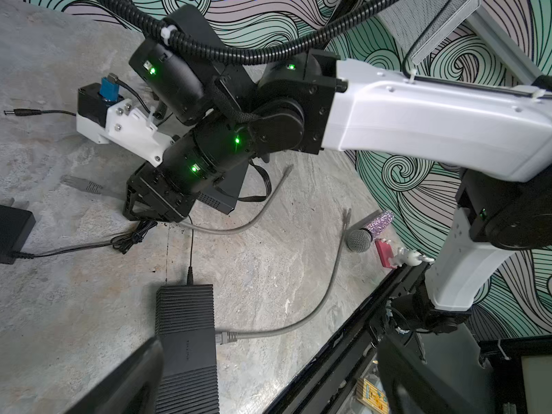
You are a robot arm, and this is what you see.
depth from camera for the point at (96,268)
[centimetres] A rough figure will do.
The camera is 27 cm from the point at (96,268).
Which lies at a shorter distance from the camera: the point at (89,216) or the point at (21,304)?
It's the point at (21,304).
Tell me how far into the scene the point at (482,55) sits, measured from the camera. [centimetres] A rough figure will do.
Around 58 cm.
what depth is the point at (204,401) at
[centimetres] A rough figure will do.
Depth: 25 cm.
